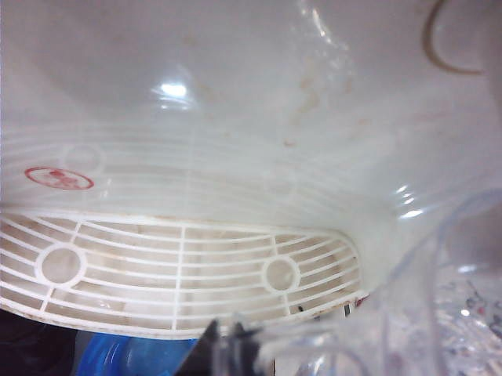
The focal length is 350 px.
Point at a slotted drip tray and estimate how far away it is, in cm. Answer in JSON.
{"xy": [180, 274], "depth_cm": 20.3}
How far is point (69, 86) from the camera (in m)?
0.092
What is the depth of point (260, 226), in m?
0.218
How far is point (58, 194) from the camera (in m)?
0.174
